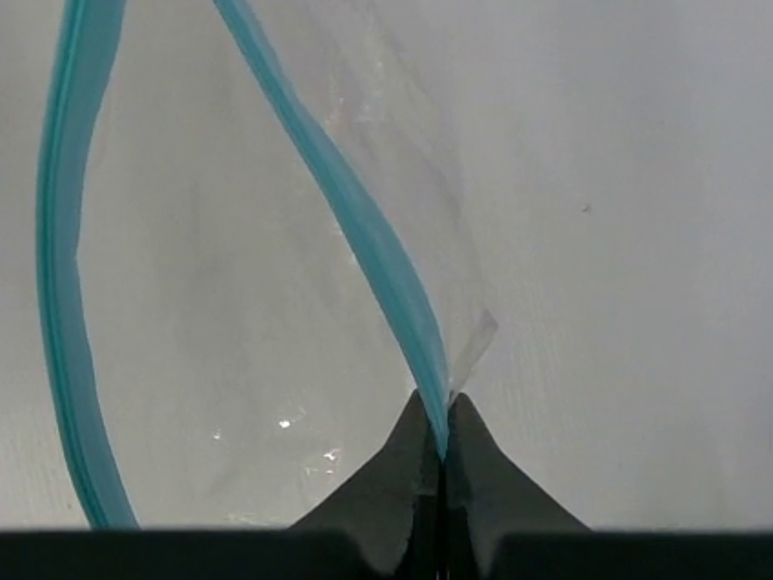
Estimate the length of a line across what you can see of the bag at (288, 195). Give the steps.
True span: about 19.0 cm
Opposite edges: (39, 201), (461, 191)
Span in pixels = sqrt((461 - 39)^2 + (201 - 191)^2) = 422 px
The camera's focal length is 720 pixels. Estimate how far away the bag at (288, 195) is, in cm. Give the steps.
Depth = focal length * true span / span in pixels = 720 * 19.0 / 422 = 32.4 cm
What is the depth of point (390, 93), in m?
0.341
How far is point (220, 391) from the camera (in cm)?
32.7
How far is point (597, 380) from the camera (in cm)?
36.5
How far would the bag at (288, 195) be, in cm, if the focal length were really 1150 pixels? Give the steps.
Depth = focal length * true span / span in pixels = 1150 * 19.0 / 422 = 51.8 cm
